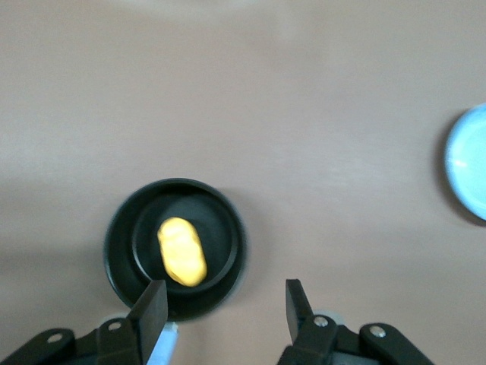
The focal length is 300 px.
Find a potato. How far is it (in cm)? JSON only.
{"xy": [182, 251], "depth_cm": 37.1}
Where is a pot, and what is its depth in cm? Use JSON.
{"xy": [120, 262], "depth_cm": 37.5}
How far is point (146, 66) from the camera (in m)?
0.443
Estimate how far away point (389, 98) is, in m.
0.471
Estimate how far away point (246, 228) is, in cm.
43.7
